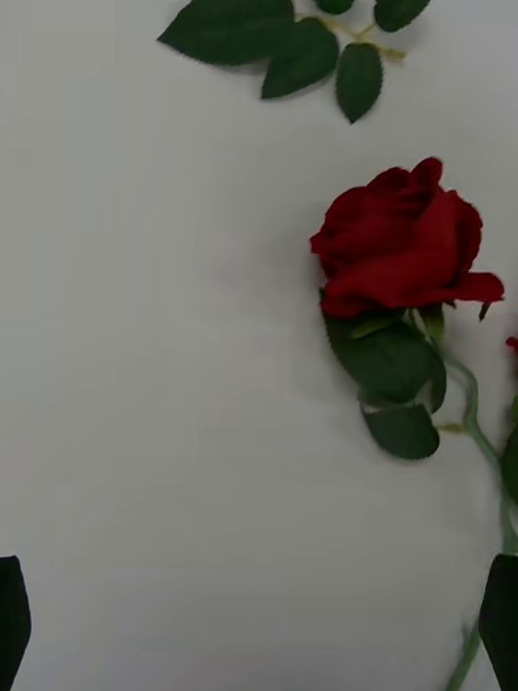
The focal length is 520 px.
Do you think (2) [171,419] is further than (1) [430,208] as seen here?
Yes

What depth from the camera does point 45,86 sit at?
26.0 cm

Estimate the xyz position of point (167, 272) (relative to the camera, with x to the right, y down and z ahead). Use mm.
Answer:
(-48, -39, 270)

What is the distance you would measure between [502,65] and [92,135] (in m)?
0.26

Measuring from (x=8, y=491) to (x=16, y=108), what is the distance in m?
0.19

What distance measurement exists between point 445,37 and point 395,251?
0.18 metres

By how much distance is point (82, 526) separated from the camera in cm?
25.8

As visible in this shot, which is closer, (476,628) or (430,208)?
(430,208)

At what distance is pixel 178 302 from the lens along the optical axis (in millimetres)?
270

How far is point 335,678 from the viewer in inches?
11.05

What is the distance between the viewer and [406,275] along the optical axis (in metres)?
0.23

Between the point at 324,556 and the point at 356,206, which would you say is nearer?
the point at 356,206

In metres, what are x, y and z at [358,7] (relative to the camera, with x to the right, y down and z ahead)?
(0.059, -0.202, 0.294)

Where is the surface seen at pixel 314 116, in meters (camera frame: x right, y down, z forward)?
(0.032, -0.132, 0.288)

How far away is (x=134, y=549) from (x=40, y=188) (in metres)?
0.19

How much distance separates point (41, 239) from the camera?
0.26m

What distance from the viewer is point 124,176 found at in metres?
0.27

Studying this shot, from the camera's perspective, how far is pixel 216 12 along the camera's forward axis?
26.7 cm

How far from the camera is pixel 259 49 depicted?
0.903ft

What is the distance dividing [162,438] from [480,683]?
22.7cm

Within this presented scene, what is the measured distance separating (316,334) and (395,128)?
0.13 m
